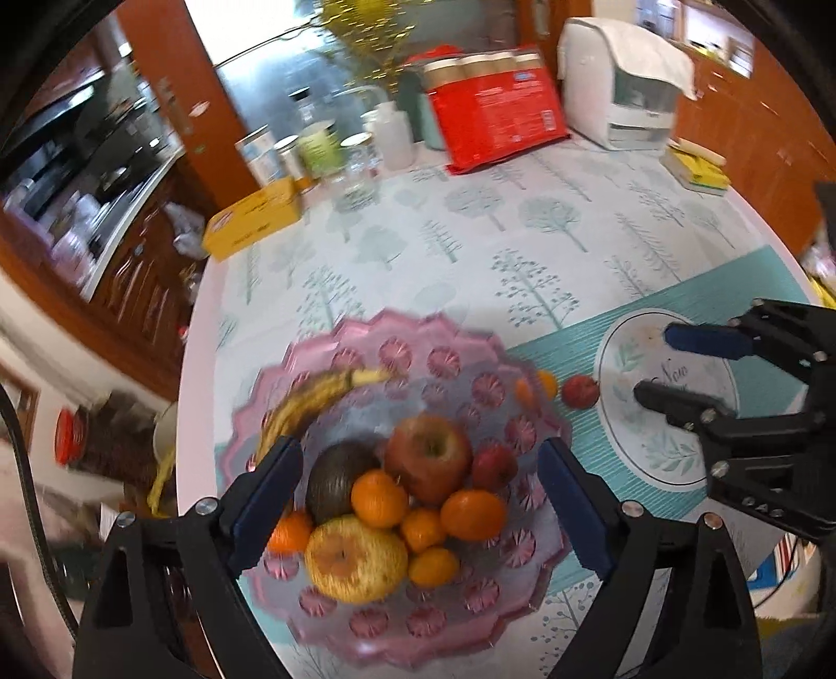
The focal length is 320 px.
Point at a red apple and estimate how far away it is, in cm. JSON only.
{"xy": [428, 453], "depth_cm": 21.5}
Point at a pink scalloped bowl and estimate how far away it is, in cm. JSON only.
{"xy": [457, 373], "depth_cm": 26.1}
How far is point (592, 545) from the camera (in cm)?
6.6
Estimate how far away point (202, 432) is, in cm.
32.4
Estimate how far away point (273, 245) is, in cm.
47.0
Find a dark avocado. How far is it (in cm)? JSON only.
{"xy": [346, 460], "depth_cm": 23.1}
